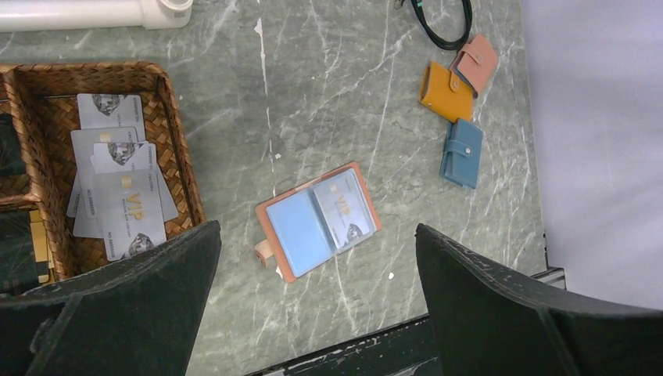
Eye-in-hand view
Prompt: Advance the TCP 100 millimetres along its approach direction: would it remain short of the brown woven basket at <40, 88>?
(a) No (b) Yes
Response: (b) Yes

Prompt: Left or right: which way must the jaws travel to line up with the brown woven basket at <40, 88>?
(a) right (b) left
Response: (b) left

